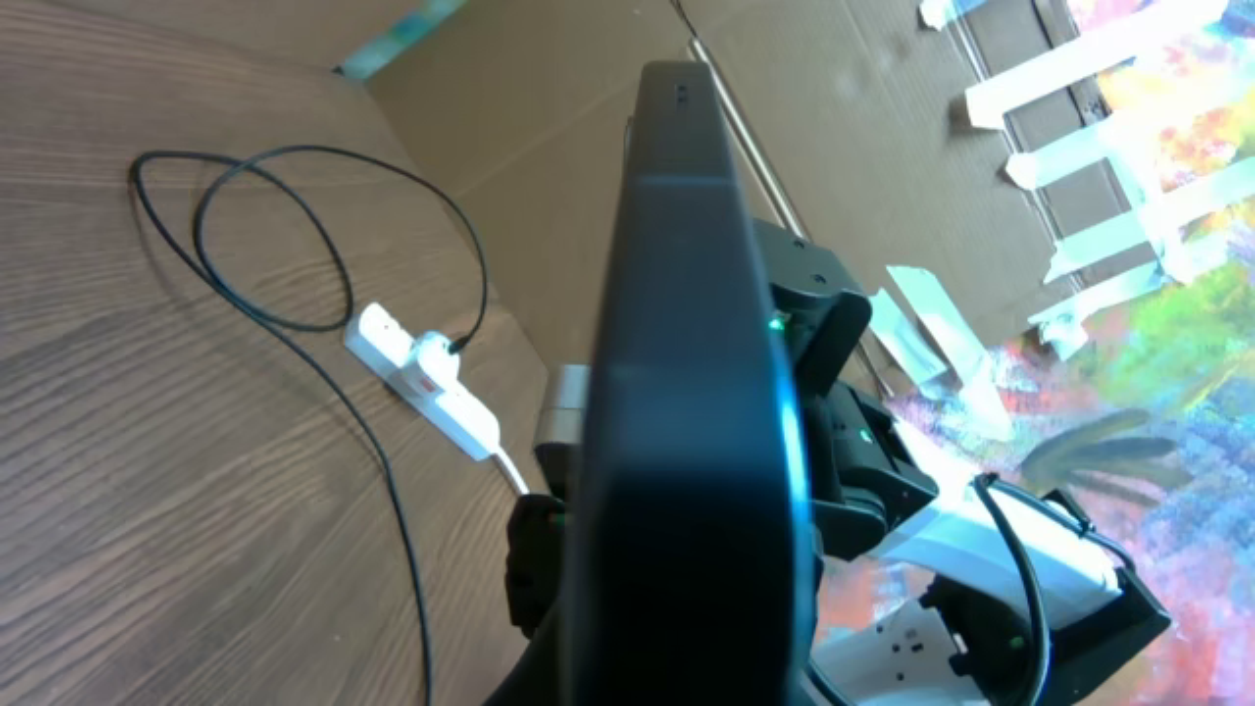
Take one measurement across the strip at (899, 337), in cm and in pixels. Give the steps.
Actual span ≈ 15.4 cm
Endpoints: (870, 300), (931, 377)
Span in pixels = sqrt((931 - 870)^2 + (377 - 300)^2) = 98 px
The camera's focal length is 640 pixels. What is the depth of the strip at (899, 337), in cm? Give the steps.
Distance = focal length * actual span / span in pixels = 640 * 15.4 / 98 = 100.6 cm
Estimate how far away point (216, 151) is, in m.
0.576
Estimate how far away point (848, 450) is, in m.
0.270
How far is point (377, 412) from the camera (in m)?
0.599
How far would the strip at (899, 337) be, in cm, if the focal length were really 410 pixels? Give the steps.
Distance = focal length * actual span / span in pixels = 410 * 15.4 / 98 = 64.4 cm
